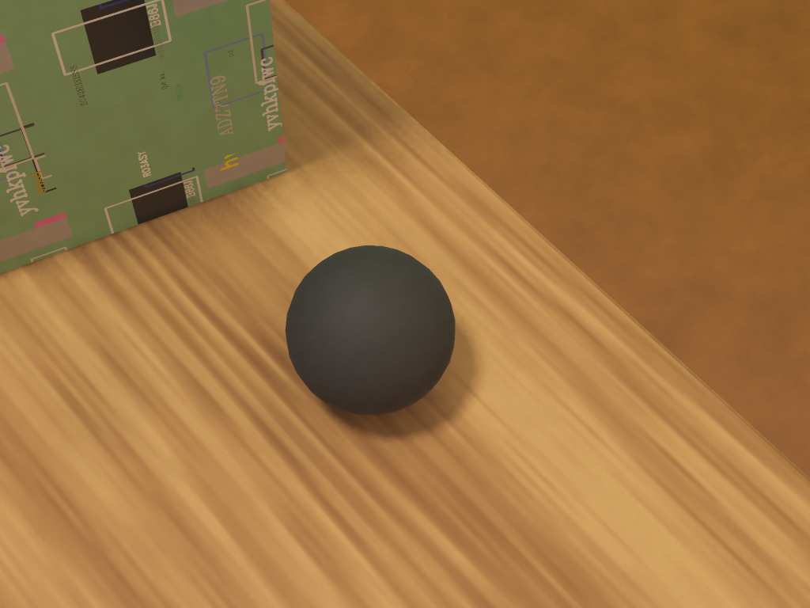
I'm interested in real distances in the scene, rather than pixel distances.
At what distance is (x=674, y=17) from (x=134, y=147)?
134.5cm

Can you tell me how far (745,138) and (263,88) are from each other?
4.067 feet

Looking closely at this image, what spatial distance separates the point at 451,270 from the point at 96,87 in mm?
112

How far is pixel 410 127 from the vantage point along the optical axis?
422mm

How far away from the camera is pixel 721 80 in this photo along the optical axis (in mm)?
1579

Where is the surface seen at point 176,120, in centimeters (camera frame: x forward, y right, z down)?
(37.1, -6.1, -4.9)

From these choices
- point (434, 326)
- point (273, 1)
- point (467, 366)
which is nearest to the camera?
point (434, 326)

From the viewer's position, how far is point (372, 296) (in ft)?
1.113

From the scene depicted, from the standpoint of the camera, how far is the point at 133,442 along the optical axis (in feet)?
1.202

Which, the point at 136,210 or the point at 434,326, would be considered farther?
the point at 136,210

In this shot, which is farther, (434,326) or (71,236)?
(71,236)

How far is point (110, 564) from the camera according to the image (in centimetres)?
34.9

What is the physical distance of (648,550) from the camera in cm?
35.3

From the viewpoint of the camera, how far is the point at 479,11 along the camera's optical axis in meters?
1.629

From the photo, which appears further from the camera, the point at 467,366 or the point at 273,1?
the point at 273,1

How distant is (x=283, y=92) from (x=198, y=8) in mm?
88

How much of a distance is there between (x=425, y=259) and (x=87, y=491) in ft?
0.373

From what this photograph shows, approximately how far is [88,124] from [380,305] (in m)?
0.091

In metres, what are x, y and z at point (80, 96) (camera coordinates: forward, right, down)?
(0.348, -0.081, -0.052)

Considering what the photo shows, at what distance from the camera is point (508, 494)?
0.360 metres

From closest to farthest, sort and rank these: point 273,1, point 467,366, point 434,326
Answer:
point 434,326, point 467,366, point 273,1

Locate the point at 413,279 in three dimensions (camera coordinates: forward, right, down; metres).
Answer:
(0.346, 0.002, -0.006)

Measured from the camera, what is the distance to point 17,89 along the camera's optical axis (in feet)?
1.106
